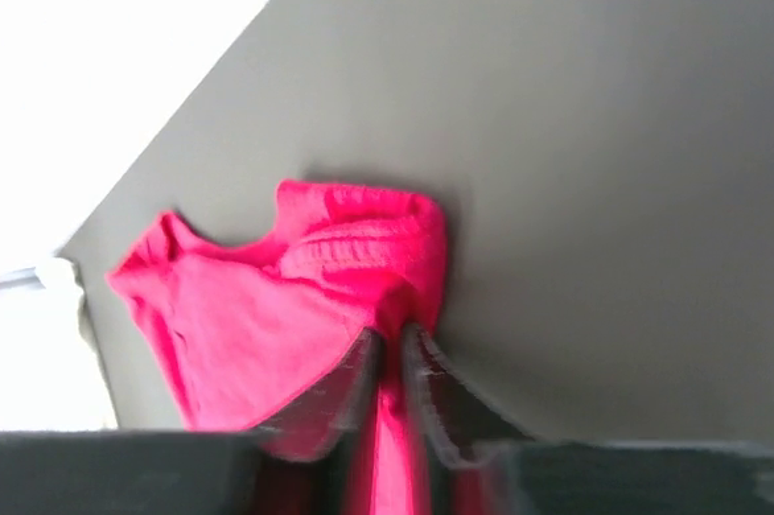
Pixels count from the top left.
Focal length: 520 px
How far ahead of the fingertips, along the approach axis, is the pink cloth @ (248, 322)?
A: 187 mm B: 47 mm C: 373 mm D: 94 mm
B
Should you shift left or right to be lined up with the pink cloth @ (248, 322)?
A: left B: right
A
